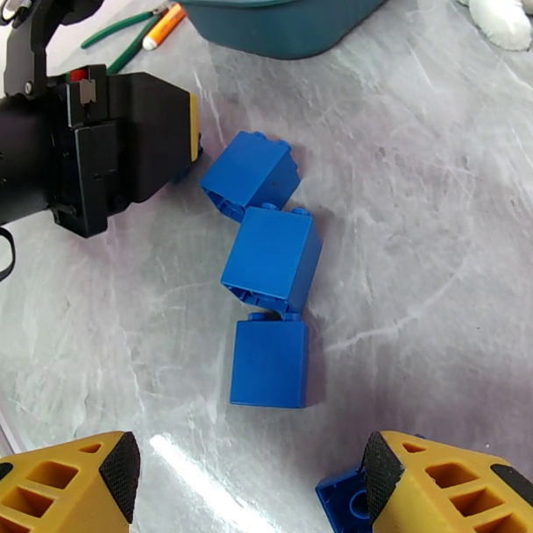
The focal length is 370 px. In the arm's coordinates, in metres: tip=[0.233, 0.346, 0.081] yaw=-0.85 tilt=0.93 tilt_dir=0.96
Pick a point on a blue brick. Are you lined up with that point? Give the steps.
Blue brick: at (254, 173)
Where the gripper would land if lowered vertically: (302, 438)
Gap right in the picture ≈ -0.010 m
Gap up in the picture ≈ 0.122 m
Picture right, in the arm's axes = (cos(yaw), sin(yaw)) = (cos(-0.85), sin(-0.85)) = (0.660, -0.751)
Picture up, in the arm's axes = (-sin(yaw), cos(yaw)) = (0.751, 0.660)
Move = gap right * picture right + gap up * picture up = -0.010 * (0.660, -0.751) + 0.122 * (0.751, 0.660) = (0.085, 0.088) m
New position = tip + move = (0.233, 0.346) + (0.085, 0.088) = (0.318, 0.434) m
Length of the move = sqrt(0.085^2 + 0.088^2) = 0.122 m
Lined up (within 0.02 m)? 0.122 >= 0.02, so no
